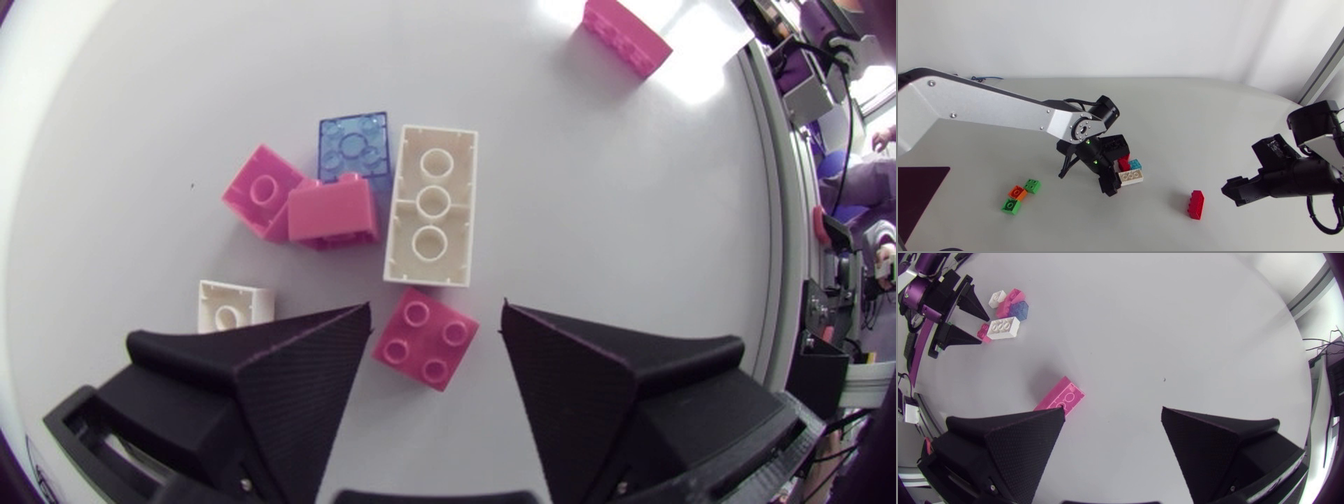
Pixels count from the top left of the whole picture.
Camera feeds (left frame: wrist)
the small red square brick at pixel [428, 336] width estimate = 30 mm
